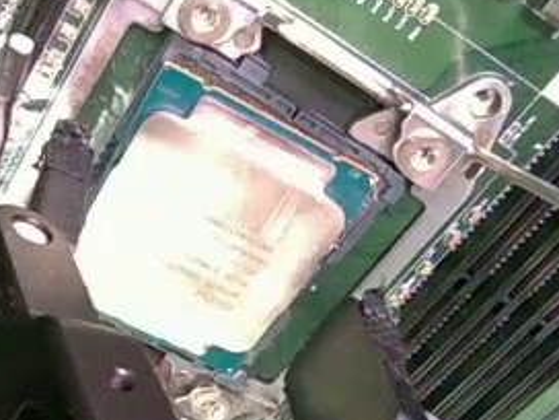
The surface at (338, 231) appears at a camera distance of 0.159 m.
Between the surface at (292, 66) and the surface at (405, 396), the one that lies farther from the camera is the surface at (292, 66).
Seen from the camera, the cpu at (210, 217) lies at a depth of 0.153 m.
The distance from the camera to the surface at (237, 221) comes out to 0.154 m.
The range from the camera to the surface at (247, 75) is 0.148 m.
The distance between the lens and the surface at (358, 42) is 0.149 m.
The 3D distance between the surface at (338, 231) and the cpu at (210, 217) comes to 0.024 m.
